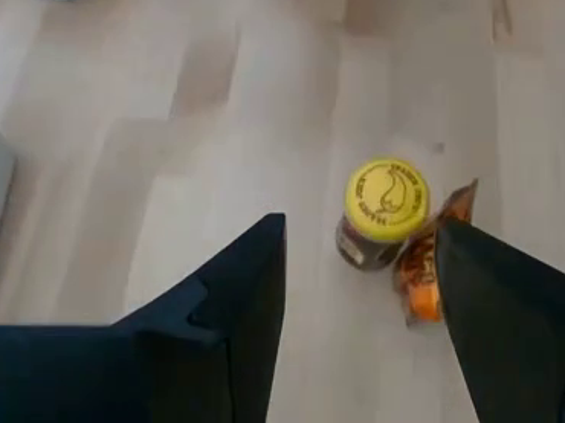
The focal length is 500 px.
Suppose the lens faces north horizontally: is the yellow-lidded jar more to the east or west of the image centre? east
When the yellow-lidded jar is dragged toward the photo's centre, which side of it leads, left or right? left
